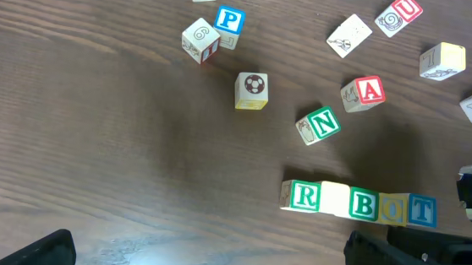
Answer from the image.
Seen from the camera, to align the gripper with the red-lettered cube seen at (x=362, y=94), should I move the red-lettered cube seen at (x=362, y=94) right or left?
left
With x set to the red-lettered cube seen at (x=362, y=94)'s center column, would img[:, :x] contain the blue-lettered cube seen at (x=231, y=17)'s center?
yes
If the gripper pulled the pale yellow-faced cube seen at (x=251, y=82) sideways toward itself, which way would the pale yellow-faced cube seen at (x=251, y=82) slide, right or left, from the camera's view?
left
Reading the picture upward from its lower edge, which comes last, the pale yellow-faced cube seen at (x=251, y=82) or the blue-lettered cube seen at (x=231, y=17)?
the blue-lettered cube
